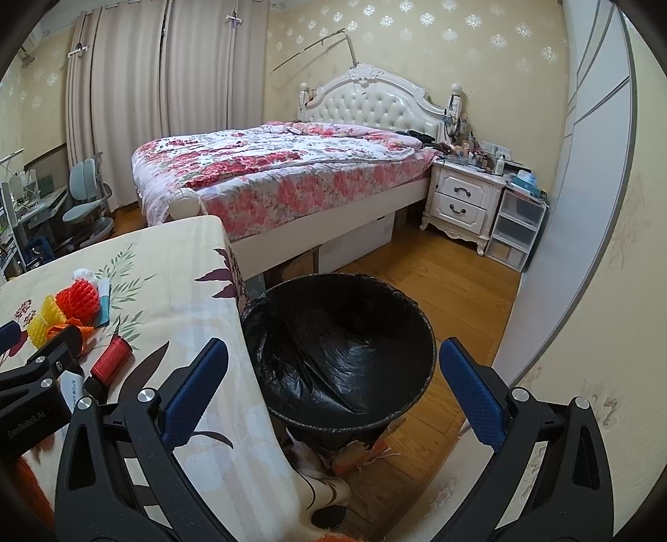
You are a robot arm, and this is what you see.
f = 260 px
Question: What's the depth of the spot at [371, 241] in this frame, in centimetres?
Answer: 153.6 cm

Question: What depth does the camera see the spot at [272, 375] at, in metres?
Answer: 0.339 m

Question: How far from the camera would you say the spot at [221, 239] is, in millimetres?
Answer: 397 mm

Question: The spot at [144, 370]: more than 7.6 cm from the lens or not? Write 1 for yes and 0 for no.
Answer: 1

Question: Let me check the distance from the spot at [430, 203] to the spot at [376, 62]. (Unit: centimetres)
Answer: 155.4 cm

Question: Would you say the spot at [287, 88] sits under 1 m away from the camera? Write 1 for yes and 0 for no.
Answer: 0

